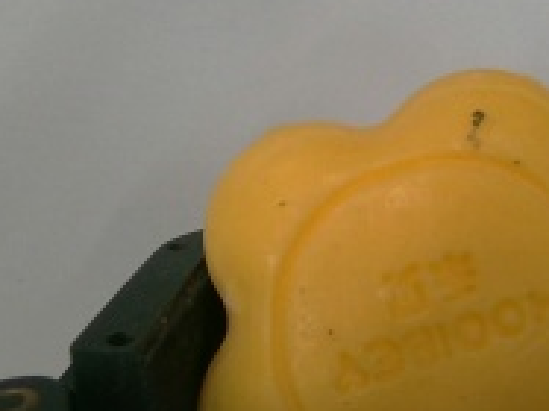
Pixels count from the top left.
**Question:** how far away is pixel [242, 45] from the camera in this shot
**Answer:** 134 mm

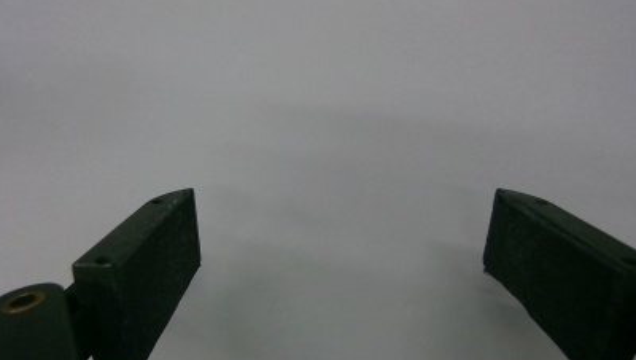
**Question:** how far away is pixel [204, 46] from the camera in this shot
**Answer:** 177 mm

